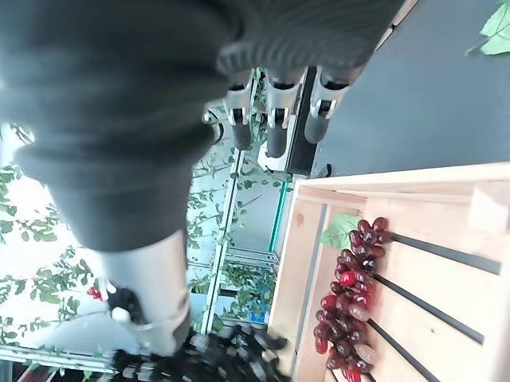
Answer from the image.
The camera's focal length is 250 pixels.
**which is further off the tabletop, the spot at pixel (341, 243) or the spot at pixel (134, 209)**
The spot at pixel (134, 209).

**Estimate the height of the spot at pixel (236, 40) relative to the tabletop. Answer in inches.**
10.3 inches.

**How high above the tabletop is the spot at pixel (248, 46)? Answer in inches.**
10.2 inches.

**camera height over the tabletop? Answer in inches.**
10.1 inches.

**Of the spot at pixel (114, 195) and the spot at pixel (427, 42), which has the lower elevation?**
The spot at pixel (427, 42).

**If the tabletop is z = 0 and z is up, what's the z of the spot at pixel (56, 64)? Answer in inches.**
11.4 inches.

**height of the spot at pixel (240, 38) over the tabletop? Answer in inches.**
10.3 inches.

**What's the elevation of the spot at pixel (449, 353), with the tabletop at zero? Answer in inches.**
0.0 inches.

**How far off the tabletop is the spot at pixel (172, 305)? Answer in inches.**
10.5 inches.

